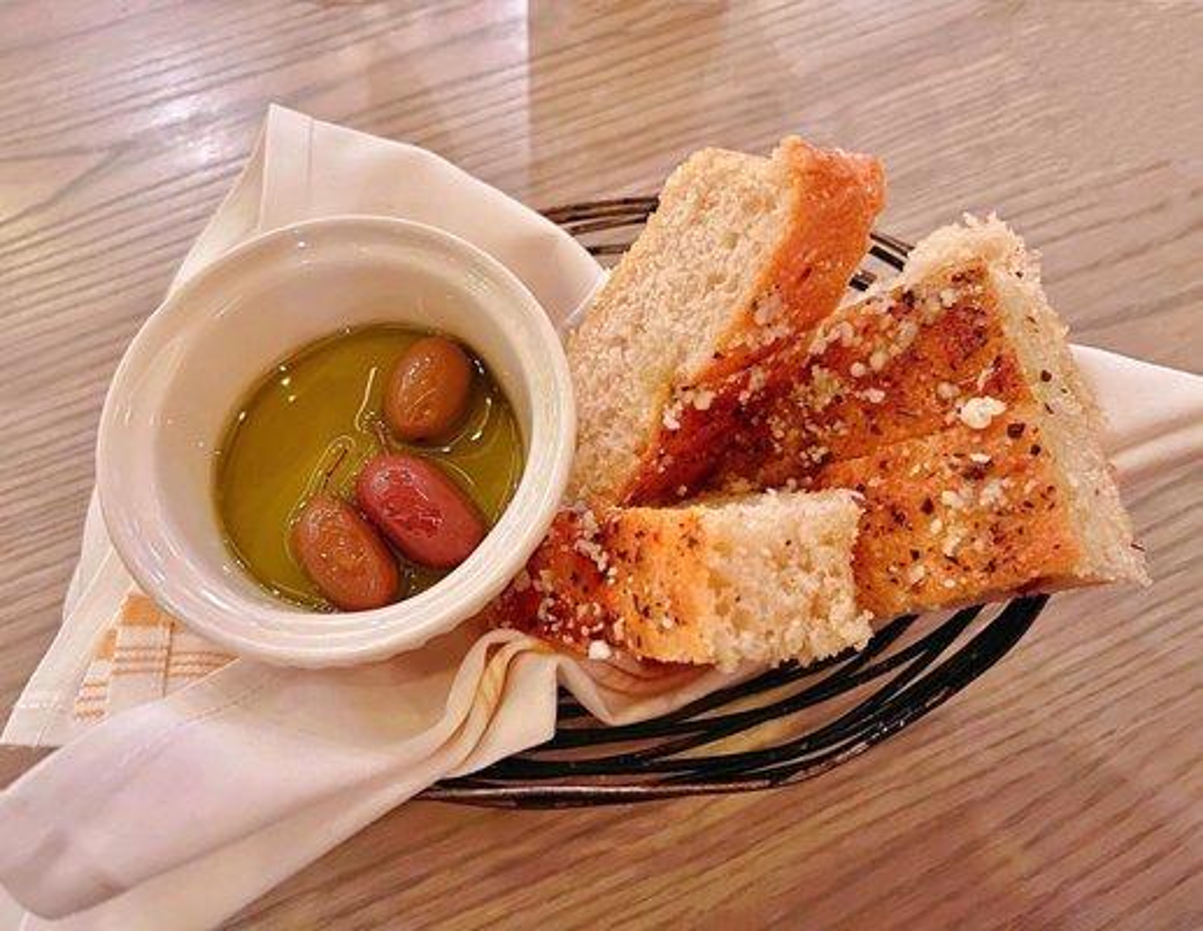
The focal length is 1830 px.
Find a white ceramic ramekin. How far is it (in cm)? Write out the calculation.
Position in the image: (240, 352)
Edge pixels: (119, 552), (524, 287)
Apparent size = √((524 - 119)² + (552 - 287)²) = 484 px
Actual size ≈ 10.3 cm
Depth = focal length · actual size / apparent size = 1830 · 10.3 / 484 = 38.9 cm
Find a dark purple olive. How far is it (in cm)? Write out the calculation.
Position in the image: (420, 510)
Edge pixels: (364, 466), (471, 550)
Apparent size = √((471 - 364)² + (550 - 466)²) = 136 px
Actual size ≈ 2.8 cm
Depth = focal length · actual size / apparent size = 1830 · 2.8 / 136 = 37.7 cm
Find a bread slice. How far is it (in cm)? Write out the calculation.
Position in the image: (948, 434)
Edge pixels: (859, 303), (1055, 587)
Apparent size = √((1055 - 859)² + (587 - 303)²) = 345 px
Actual size ≈ 7.1 cm
Depth = focal length · actual size / apparent size = 1830 · 7.1 / 345 = 37.7 cm
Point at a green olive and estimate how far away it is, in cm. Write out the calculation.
Position in the image: (429, 389)
Edge pixels: (403, 438), (450, 340)
Apparent size = √((450 - 403)² + (438 - 340)²) = 109 px
Actual size ≈ 2.3 cm
Depth = focal length · actual size / apparent size = 1830 · 2.3 / 109 = 38.6 cm
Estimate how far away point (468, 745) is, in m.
0.374
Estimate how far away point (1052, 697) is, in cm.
44.5
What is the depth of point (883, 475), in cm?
37.8
